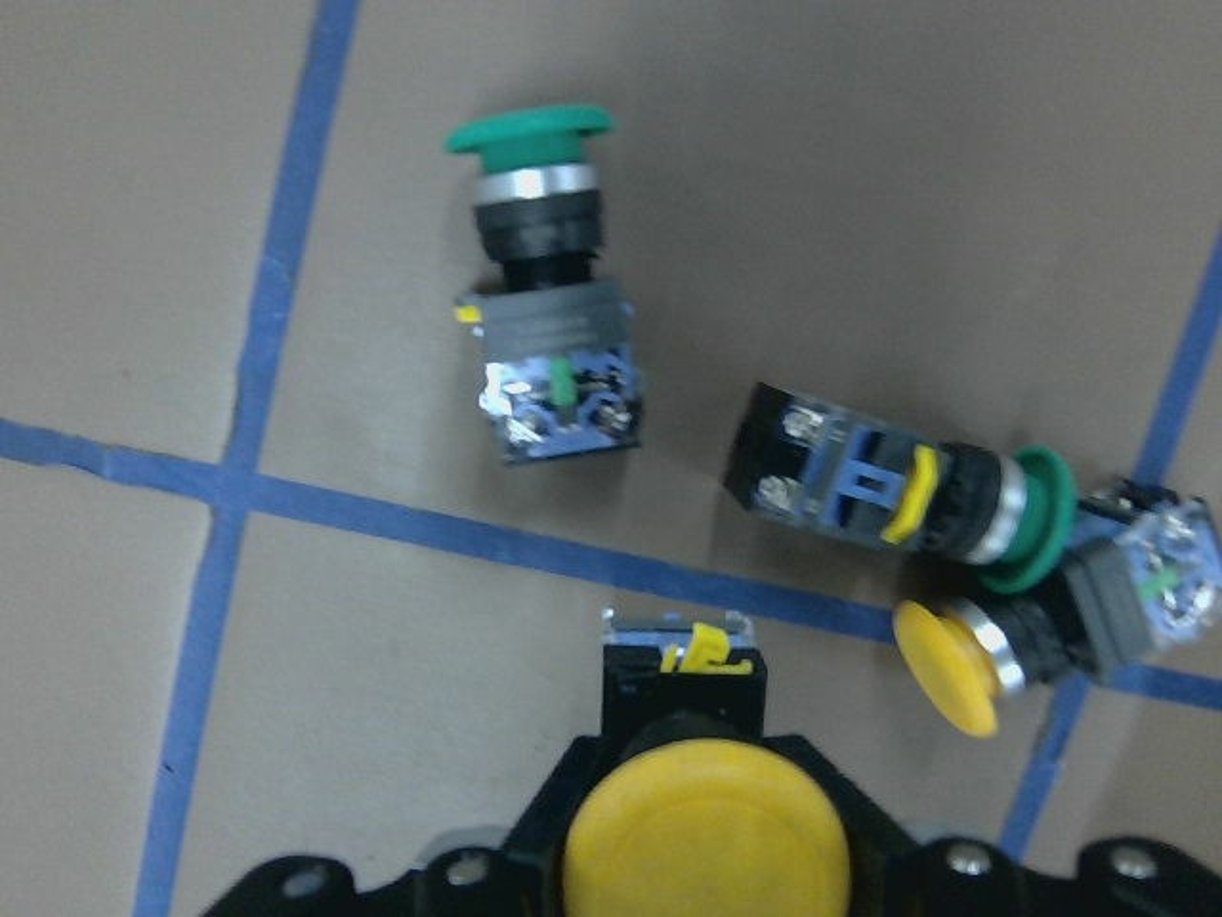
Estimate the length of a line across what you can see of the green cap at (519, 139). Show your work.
True size ≈ 3.6 cm
Endpoints: (447, 149), (612, 127)
Size in the image = √((612 - 447)² + (149 - 127)²) = 166 px
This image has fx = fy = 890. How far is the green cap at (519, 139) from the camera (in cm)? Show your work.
Depth = focal length × true size / size in the image = 890 × 3.6 / 166 = 19.3 cm
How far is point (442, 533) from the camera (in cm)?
23.4
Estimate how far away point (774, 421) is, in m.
0.206
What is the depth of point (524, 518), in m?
0.236
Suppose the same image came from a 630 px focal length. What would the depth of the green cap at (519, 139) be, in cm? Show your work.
Depth = focal length × true size / size in the image = 630 × 3.6 / 166 = 13.7 cm
